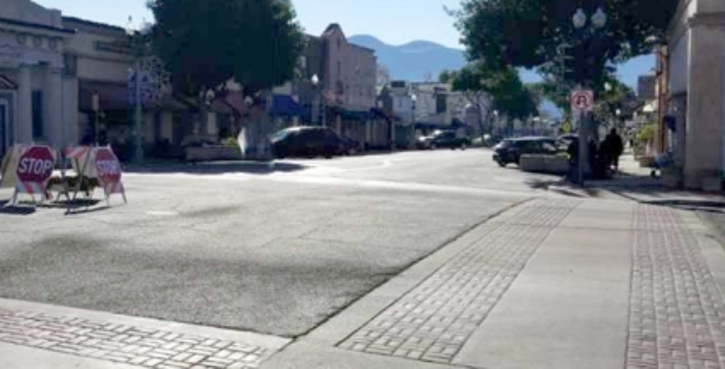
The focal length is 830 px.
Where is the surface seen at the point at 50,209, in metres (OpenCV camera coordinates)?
(-5.97, 0.48, 15.57)

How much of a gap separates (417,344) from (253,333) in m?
1.33

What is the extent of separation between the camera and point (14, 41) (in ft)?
116

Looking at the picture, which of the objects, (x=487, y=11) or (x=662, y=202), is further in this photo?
(x=487, y=11)

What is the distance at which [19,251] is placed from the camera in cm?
1047

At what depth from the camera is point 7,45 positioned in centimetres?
3495

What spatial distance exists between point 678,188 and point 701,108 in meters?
2.45

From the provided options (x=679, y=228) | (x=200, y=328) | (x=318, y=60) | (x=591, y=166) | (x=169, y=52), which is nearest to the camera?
(x=200, y=328)

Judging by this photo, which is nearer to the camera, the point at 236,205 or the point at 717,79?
the point at 236,205

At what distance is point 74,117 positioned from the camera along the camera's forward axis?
3950 centimetres

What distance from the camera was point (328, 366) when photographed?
596 cm

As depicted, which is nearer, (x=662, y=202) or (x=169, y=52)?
(x=662, y=202)

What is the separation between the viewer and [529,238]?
517 inches

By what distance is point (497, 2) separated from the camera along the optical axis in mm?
34054

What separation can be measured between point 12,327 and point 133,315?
3.33 ft

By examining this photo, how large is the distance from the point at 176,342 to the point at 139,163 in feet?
101

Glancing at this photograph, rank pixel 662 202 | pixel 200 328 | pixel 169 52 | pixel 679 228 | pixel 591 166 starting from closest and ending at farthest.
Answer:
1. pixel 200 328
2. pixel 679 228
3. pixel 662 202
4. pixel 591 166
5. pixel 169 52

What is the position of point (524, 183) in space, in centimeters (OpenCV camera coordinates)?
(520, -3, 2700)

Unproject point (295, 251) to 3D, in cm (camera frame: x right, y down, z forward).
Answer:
(-87, 88, 1083)

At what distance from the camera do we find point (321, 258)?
1035 cm

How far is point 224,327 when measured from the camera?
6.94 m

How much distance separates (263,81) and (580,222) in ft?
104

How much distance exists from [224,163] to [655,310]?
100 ft
